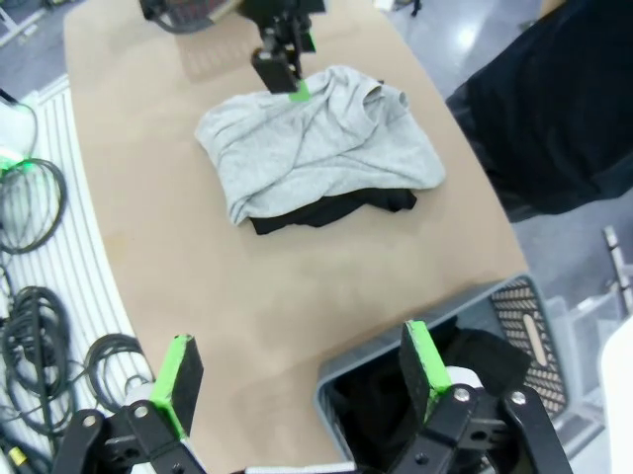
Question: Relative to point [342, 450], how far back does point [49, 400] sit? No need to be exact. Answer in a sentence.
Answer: The gap is 8 inches.

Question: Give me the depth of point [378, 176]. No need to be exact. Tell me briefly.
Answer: Around 19 inches.

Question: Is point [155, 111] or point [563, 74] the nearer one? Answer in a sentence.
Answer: Pretty sure it's point [563, 74].

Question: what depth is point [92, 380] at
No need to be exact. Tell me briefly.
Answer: 23 inches.

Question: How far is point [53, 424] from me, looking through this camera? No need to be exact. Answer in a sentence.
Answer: It's about 22 inches away.

